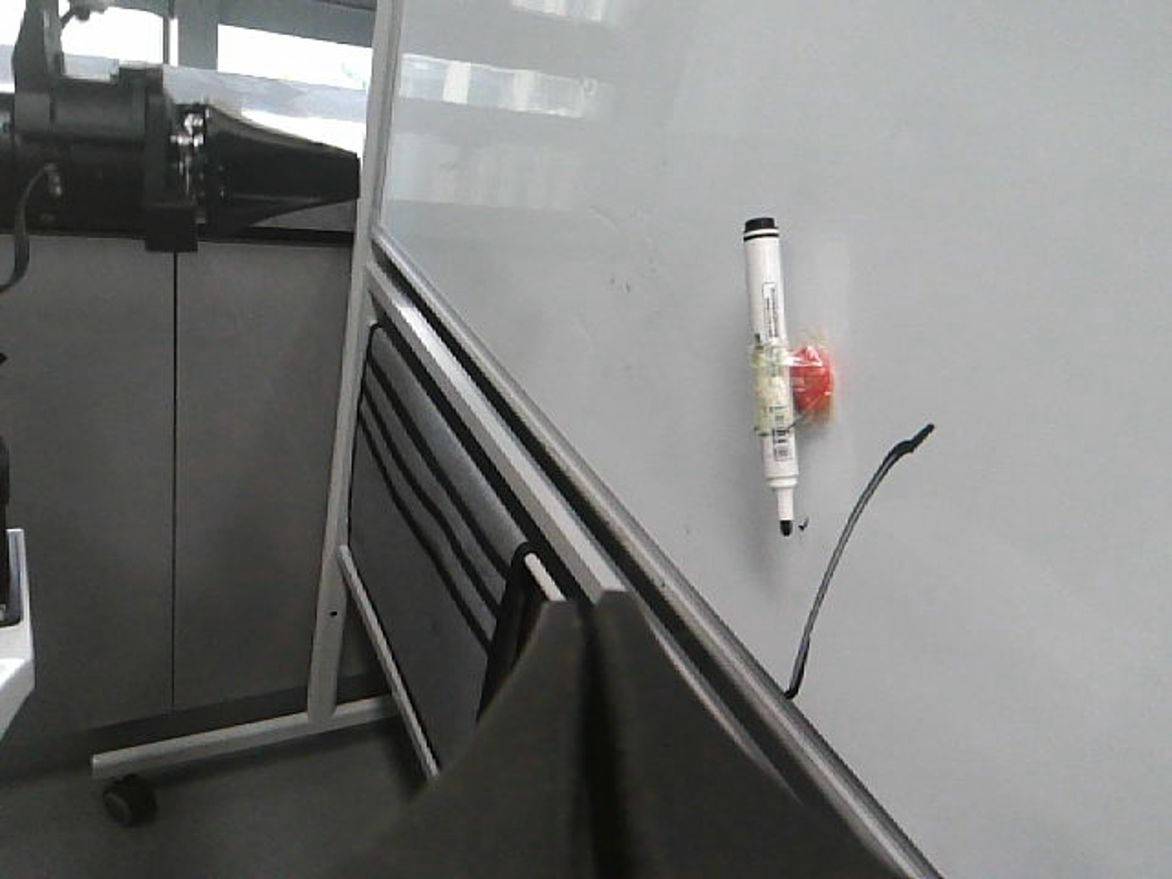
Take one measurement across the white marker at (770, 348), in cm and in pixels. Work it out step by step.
Physical size ≈ 13.8 cm
Edge pixels: (761, 218), (783, 534)
Size in pixels = √((783 - 761)² + (534 - 218)²) = 317 px
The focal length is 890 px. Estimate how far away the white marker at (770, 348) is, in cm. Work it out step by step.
Distance = focal length · physical size / size in pixels = 890 · 13.8 / 317 = 38.7 cm
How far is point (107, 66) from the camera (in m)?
0.383
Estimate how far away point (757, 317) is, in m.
0.387
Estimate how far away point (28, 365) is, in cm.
93.3
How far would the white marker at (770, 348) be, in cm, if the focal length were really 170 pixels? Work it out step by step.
Distance = focal length · physical size / size in pixels = 170 · 13.8 / 317 = 7.4 cm
